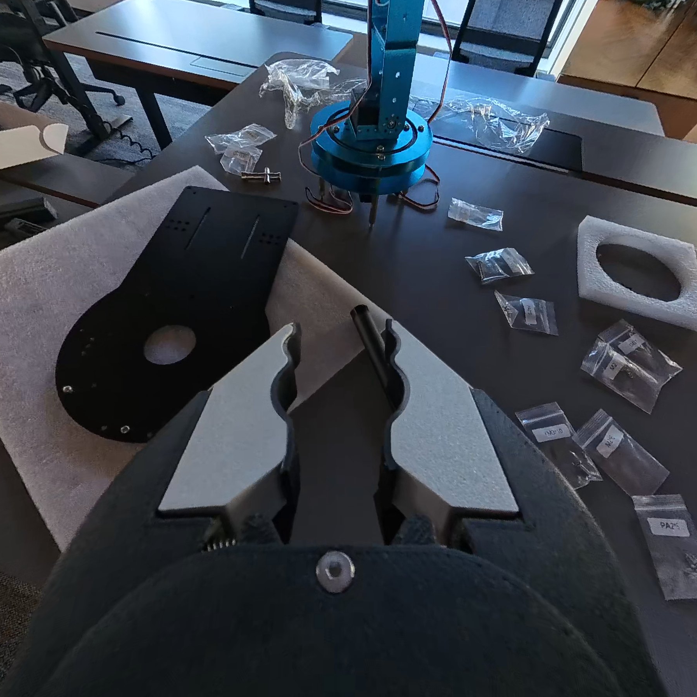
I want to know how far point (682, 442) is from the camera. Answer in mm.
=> Approximately 251 millimetres.
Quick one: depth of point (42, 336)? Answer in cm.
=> Around 25.4 centimetres.
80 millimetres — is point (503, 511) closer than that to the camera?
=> yes
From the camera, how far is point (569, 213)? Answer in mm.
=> That's 390 millimetres.
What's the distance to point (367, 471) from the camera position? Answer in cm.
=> That's 22.4 centimetres.
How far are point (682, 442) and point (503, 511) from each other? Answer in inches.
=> 12.0 inches
